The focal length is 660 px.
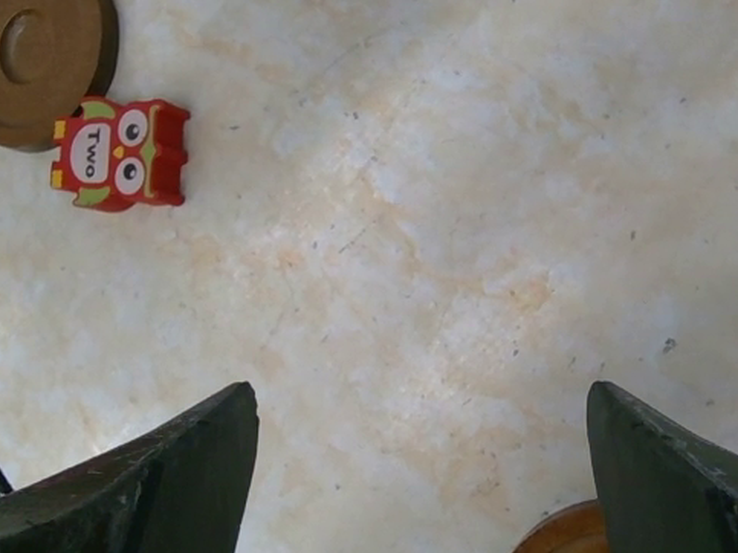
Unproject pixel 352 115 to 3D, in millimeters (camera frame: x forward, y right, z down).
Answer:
(302, -6, -72)

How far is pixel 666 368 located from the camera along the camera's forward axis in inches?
9.39

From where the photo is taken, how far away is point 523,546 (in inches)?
9.75

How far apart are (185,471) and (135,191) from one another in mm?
246

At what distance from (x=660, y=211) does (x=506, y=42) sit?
0.313 ft

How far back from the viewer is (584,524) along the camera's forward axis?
23.9 centimetres

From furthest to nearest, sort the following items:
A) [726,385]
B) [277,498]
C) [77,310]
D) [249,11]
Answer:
[77,310] > [249,11] > [277,498] > [726,385]

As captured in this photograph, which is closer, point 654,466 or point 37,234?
point 654,466

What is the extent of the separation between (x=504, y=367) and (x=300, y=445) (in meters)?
0.102

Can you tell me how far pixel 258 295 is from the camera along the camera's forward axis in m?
0.317

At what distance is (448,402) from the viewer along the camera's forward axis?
27.4cm

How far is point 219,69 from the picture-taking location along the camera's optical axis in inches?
13.18

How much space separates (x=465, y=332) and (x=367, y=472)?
76 mm

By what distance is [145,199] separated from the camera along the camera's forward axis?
329 millimetres

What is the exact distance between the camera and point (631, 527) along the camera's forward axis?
4.35 inches

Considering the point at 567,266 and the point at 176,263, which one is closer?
the point at 567,266

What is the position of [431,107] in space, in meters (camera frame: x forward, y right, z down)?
(0.286, 0.028, -0.072)

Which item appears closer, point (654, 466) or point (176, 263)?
point (654, 466)

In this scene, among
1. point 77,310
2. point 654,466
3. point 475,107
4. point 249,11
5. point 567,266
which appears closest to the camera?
point 654,466

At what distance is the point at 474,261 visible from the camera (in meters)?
0.273

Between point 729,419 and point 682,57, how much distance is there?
0.453ft

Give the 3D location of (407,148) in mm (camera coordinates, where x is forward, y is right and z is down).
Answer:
(290, 17, -55)

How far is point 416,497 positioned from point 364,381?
0.179ft
